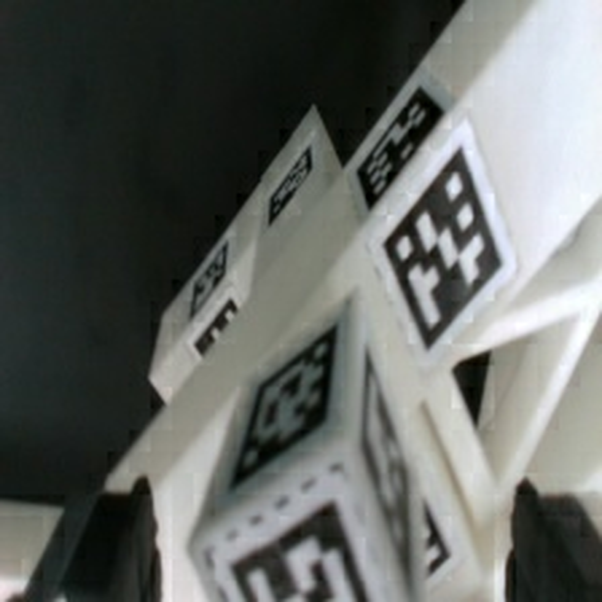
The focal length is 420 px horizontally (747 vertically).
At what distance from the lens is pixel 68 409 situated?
0.22m

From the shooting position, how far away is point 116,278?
0.20 m

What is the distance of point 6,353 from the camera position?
0.21 m

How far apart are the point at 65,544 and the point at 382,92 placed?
0.15 m

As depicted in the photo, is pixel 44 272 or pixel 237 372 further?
pixel 44 272

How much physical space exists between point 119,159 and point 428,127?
0.14 metres

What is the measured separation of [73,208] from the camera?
7.53 inches

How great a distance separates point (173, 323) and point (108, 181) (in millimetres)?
45

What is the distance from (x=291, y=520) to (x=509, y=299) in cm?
6.6

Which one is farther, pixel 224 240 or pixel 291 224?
pixel 224 240

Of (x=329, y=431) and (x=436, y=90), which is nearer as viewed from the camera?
(x=329, y=431)

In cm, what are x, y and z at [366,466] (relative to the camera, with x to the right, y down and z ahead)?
(1.0, 1.6, 7.2)

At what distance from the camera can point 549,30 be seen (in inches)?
3.58

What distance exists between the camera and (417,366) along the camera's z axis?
0.11m

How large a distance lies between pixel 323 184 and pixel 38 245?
0.14 m

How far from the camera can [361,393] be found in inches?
3.08

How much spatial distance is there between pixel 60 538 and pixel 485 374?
0.20m

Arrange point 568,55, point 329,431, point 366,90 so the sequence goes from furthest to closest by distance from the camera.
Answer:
1. point 366,90
2. point 568,55
3. point 329,431

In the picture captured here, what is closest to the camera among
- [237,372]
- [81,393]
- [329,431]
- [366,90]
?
[329,431]

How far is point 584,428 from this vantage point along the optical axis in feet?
0.42

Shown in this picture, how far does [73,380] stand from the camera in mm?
213

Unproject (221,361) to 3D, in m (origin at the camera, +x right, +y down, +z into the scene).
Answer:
(-0.024, 0.011, 0.124)

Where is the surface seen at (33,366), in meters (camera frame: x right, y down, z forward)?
(-0.134, 0.020, 0.210)
